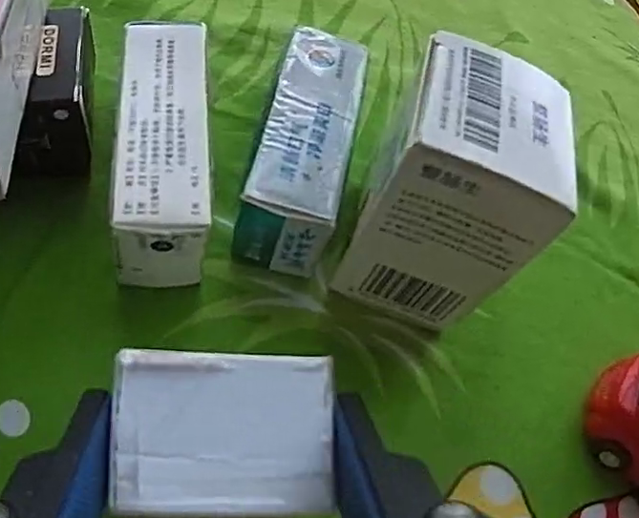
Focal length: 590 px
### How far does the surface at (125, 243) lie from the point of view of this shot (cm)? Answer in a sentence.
The surface at (125, 243) sits about 13.6 cm away.

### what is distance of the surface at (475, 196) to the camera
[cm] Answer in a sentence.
Its depth is about 12.0 cm.

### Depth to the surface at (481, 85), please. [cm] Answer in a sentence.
Its depth is about 12.3 cm.

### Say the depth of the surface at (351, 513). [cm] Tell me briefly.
9.6 cm.

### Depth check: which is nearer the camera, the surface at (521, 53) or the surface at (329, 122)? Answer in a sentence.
The surface at (329, 122) is nearer the lens.

